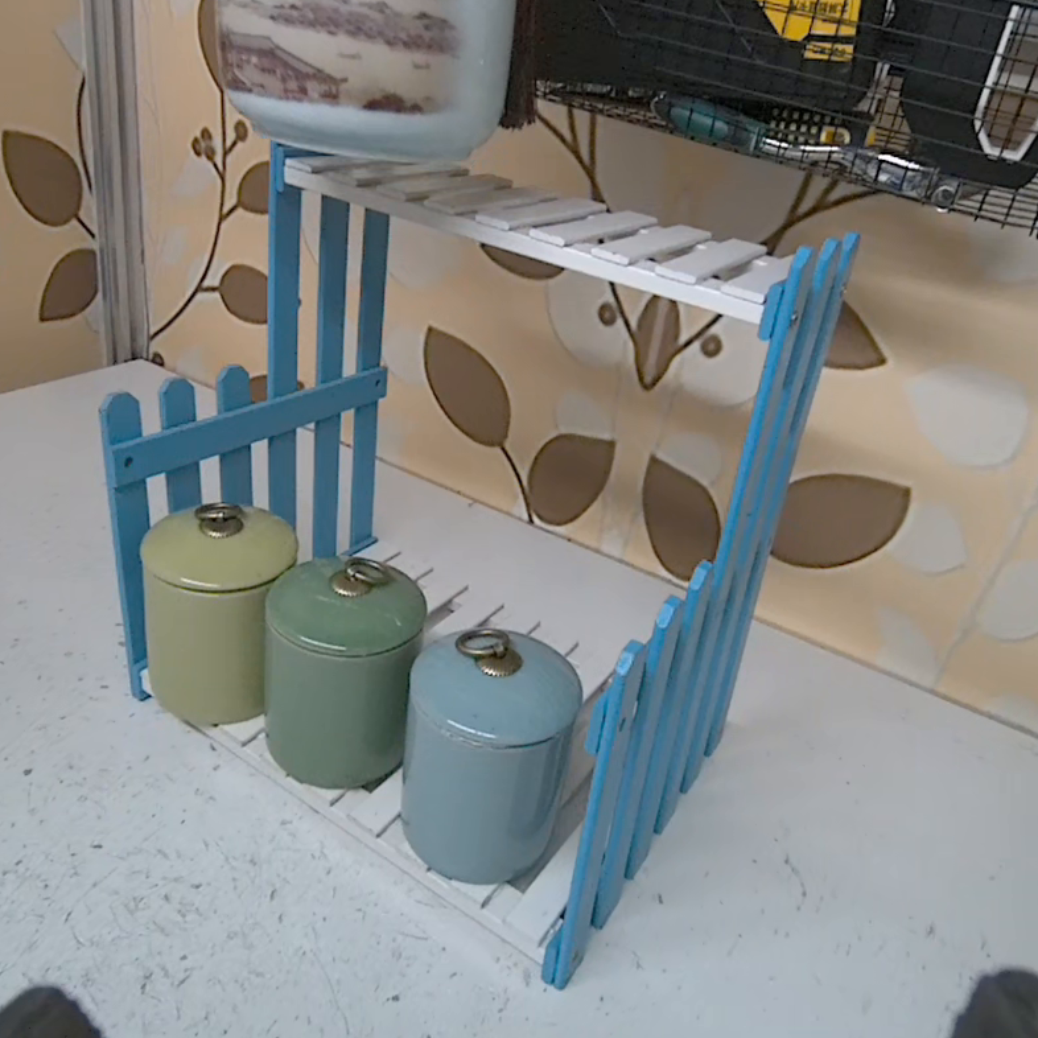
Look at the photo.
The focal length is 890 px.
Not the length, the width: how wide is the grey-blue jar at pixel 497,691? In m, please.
About 0.072 meters

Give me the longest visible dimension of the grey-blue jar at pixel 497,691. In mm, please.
About 113 millimeters

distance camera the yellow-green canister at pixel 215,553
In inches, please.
About 17.9 inches

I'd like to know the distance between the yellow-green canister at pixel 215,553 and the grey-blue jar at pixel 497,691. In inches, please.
About 6.6 inches

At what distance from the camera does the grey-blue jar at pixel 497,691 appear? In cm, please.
About 39.4 centimeters

